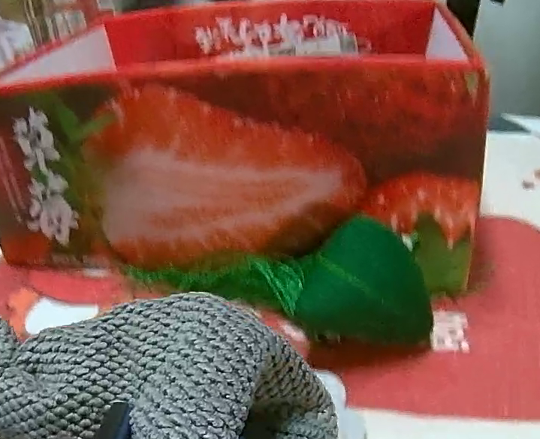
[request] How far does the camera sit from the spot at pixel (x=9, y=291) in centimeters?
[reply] 34.0
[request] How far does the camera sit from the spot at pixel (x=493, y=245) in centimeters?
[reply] 34.4
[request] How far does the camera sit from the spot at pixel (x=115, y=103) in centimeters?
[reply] 28.7
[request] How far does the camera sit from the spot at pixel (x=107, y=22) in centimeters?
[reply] 49.5
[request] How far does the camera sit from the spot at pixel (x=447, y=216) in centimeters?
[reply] 28.1
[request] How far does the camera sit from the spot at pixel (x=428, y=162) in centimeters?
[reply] 27.0
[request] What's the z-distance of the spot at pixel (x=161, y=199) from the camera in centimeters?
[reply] 31.2
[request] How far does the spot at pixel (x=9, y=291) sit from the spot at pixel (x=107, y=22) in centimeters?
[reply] 28.3
